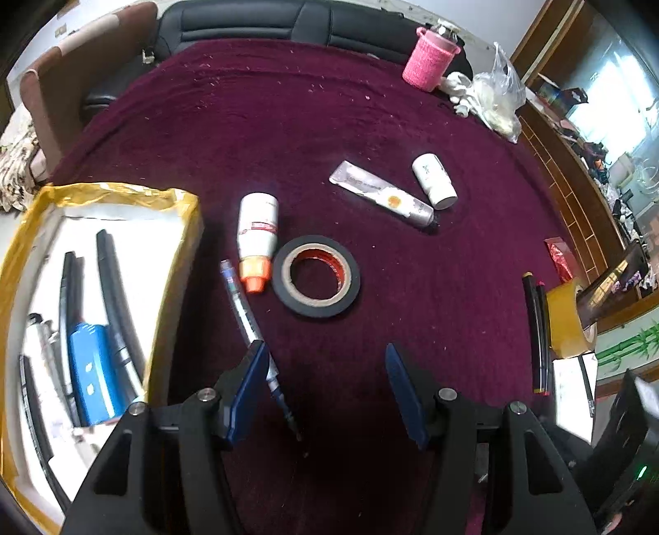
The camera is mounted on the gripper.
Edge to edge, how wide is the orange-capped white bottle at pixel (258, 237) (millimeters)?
Around 27 millimeters.

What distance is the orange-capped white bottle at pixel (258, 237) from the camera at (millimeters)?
Around 160 millimeters.

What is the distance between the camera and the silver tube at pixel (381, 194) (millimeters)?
Around 220 millimeters.

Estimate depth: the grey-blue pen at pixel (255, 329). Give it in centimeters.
Around 15.6 centimeters.

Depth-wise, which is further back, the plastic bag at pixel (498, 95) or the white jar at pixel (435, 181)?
The plastic bag.

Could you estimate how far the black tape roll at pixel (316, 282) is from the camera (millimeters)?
Around 183 millimeters.

